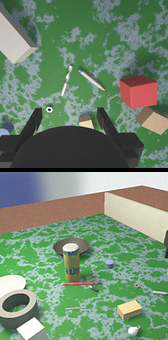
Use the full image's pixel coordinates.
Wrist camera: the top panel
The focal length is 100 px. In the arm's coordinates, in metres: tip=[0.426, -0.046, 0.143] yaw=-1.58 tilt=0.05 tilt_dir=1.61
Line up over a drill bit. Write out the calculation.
Drill bit: at (66, 80)
Going straight down, the gripper lands at: (72, 83)
Error right in the picture ≈ -0.014 m
Error up in the picture ≈ 0.011 m
Picture right, in the arm's axes = (cos(yaw), sin(yaw)) = (cos(-1.58), sin(-1.58)) = (-0.009, -1.000)
Picture up, in the arm's axes = (-sin(yaw), cos(yaw)) = (1.000, -0.009)
Move = error right × picture right + error up × picture up = -0.014 × (-0.009, -1.000) + 0.011 × (1.000, -0.009) = (0.011, 0.014) m
New position = tip + move = (0.426, -0.046) + (0.011, 0.014) = (0.437, -0.032) m
Distance to move = √(0.011² + 0.014²) = 0.018 m
Already lined up (within 0.02 m)? 0.018 < 0.02, so yes
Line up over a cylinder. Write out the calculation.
Cylinder: at (5, 129)
Going straight down, the gripper lands at: (72, 83)
Error right in the picture ≈ -0.186 m
Error up in the picture ≈ -0.130 m
Picture right, in the arm's axes = (cos(yaw), sin(yaw)) = (cos(-1.58), sin(-1.58)) = (-0.009, -1.000)
Picture up, in the arm's axes = (-sin(yaw), cos(yaw)) = (1.000, -0.009)
Move = error right × picture right + error up × picture up = -0.186 × (-0.009, -1.000) + (-0.130) × (1.000, -0.009) = (-0.128, 0.187) m
New position = tip + move = (0.426, -0.046) + (-0.128, 0.187) = (0.298, 0.141) m
Distance to move = √((-0.128)² + 0.187²) = 0.227 m
Already lined up (within 0.02 m)? 0.227 ≥ 0.02, so no
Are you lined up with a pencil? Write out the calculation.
Pencil: at (90, 79)
Going straight down, the gripper lands at: (72, 83)
Error right in the picture ≈ 0.045 m
Error up in the picture ≈ 0.015 m
Picture right, in the arm's axes = (cos(yaw), sin(yaw)) = (cos(-1.58), sin(-1.58)) = (-0.009, -1.000)
Picture up, in the arm's axes = (-sin(yaw), cos(yaw)) = (1.000, -0.009)
Move = error right × picture right + error up × picture up = 0.045 × (-0.009, -1.000) + 0.015 × (1.000, -0.009) = (0.015, -0.045) m
New position = tip + move = (0.426, -0.046) + (0.015, -0.045) = (0.441, -0.091) m
Distance to move = √(0.015² + (-0.045)²) = 0.047 m
Lined up (within 0.02 m)? 0.047 ≥ 0.02, so no
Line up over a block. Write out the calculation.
Block: at (85, 121)
Going straight down, the gripper lands at: (72, 83)
Error right in the picture ≈ 0.038 m
Error up in the picture ≈ -0.102 m
Picture right, in the arm's axes = (cos(yaw), sin(yaw)) = (cos(-1.58), sin(-1.58)) = (-0.009, -1.000)
Picture up, in the arm's axes = (-sin(yaw), cos(yaw)) = (1.000, -0.009)
Move = error right × picture right + error up × picture up = 0.038 × (-0.009, -1.000) + (-0.102) × (1.000, -0.009) = (-0.102, -0.037) m
New position = tip + move = (0.426, -0.046) + (-0.102, -0.037) = (0.324, -0.083) m
Distance to move = √((-0.102)² + (-0.037)²) = 0.109 m
Already lined up (within 0.02 m)? 0.109 ≥ 0.02, so no
